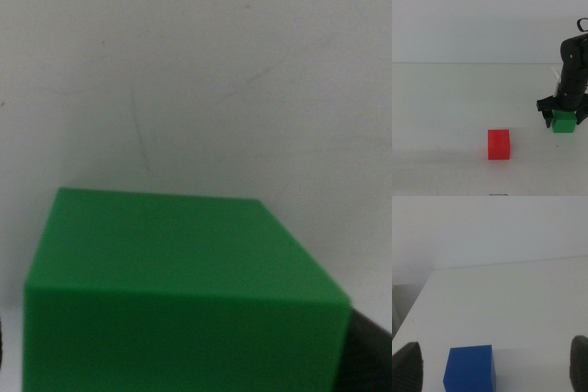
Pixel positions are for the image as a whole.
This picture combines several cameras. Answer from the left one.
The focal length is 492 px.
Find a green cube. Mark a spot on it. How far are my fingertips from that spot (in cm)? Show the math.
Where the fingertips would meet: at (151, 326), depth ≈ 11.9 cm
Green cube: at (184, 293), depth ≈ 8.3 cm
Forward = object depth − fingertip depth = 8.3 − 11.9 = -3.6 cm
Right of the fingertips ≈ 0.4 cm
Down from the fingertips ≈ -1.5 cm
Distance = √(forward² + right² + down²) = √((-3.6)² + 0.4² + (-1.5)²) = 3.9 cm
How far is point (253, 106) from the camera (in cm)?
12.0
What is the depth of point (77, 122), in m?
0.119
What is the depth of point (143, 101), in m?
0.118
